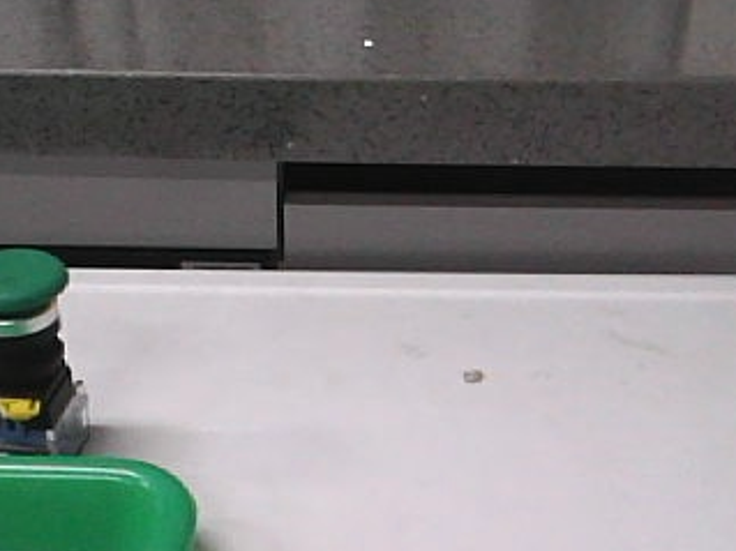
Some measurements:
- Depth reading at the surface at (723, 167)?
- 516 mm
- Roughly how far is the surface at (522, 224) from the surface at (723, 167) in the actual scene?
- 92 mm
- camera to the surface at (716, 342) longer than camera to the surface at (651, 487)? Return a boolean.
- True
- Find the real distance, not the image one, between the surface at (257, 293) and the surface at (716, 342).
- 204 mm
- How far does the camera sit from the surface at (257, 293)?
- 526 mm
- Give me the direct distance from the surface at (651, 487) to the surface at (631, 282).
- 158 mm
